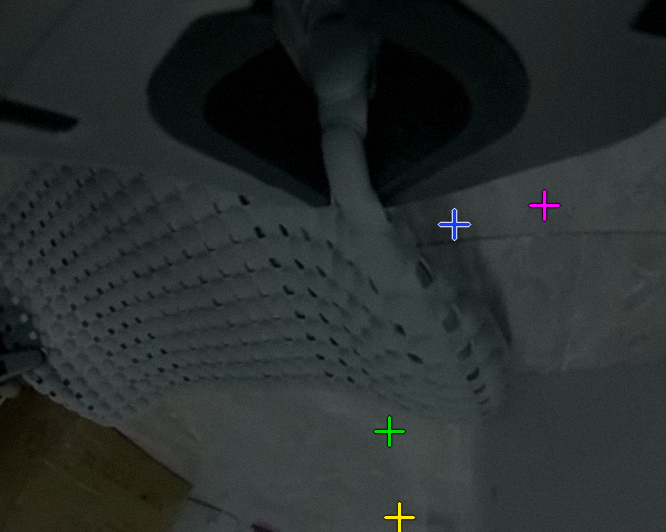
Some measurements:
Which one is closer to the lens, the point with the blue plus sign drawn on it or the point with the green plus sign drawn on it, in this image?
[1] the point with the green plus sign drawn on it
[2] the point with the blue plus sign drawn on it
[2] the point with the blue plus sign drawn on it
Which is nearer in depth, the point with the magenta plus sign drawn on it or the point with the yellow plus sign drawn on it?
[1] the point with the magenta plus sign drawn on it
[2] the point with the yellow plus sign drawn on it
[1] the point with the magenta plus sign drawn on it
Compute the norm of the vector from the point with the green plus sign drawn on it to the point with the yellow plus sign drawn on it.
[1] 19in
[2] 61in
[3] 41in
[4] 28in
[1] 19in
